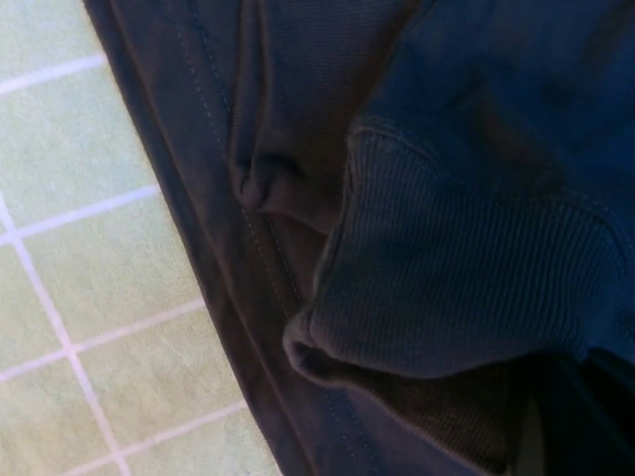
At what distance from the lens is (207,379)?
0.201 meters

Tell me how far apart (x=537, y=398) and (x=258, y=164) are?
111 millimetres

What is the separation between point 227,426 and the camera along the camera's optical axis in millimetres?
206

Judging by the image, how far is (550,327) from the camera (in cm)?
11.0

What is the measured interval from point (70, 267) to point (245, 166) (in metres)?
0.061

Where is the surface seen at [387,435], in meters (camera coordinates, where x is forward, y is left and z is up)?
(0.218, -0.026, -0.073)

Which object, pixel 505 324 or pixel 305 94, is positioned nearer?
pixel 505 324

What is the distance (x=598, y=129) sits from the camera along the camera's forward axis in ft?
0.559

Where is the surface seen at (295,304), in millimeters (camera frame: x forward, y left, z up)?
(198, 7, -22)

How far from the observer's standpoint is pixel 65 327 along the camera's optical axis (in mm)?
187

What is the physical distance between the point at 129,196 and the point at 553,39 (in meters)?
0.132

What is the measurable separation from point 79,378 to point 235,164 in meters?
0.084

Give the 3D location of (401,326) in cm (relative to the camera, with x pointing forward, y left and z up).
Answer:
(11.9, -1.7, -1.8)

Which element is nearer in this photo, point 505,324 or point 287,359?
point 505,324

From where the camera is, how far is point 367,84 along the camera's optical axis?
0.602 feet

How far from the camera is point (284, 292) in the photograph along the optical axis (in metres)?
0.196

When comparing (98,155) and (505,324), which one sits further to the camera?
(98,155)

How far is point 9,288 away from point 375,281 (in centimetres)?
11.7

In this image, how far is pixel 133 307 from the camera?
7.49 inches

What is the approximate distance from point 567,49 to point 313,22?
74 mm

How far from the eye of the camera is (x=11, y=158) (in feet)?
0.570
